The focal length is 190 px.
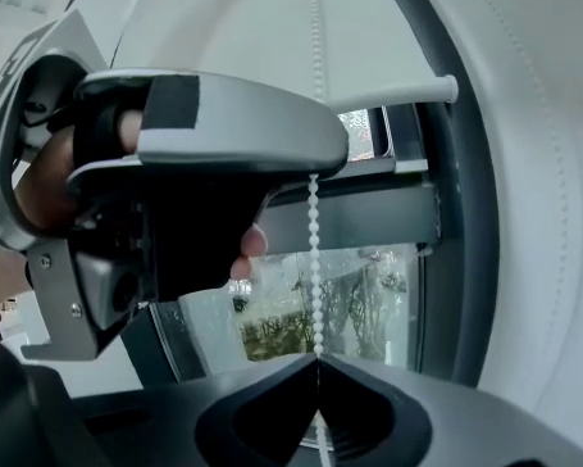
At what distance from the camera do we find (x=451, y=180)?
135mm

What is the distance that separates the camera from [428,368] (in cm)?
20.1

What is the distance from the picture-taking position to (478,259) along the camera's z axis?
11.4 centimetres

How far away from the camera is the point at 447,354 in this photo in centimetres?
14.1

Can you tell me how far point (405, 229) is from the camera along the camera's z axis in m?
0.188

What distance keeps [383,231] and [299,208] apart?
103 millimetres

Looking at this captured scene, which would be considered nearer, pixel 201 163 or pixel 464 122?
pixel 201 163

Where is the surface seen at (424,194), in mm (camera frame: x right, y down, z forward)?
(141, -46, 178)

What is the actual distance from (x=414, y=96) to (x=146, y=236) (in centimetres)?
22.3

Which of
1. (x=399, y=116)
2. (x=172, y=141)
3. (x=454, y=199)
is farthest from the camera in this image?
(x=399, y=116)

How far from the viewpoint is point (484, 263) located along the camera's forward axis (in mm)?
111

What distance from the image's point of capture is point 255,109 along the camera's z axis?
0.242 ft

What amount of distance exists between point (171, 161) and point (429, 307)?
1.013ft

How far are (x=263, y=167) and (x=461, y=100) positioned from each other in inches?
7.12

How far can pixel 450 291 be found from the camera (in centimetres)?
14.9

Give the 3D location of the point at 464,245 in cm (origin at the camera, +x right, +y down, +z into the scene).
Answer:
(14.1, 0.6, 12.1)

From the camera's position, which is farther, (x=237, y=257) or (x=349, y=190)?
(x=349, y=190)

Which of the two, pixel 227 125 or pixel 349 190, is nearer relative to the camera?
pixel 227 125

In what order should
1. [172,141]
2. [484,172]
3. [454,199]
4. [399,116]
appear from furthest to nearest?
[399,116] → [454,199] → [484,172] → [172,141]

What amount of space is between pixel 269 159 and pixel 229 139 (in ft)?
0.058

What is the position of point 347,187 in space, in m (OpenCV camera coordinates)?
(0.062, -0.052, 0.208)

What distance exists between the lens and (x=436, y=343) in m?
0.181

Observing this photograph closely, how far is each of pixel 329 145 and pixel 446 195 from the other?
14.3cm
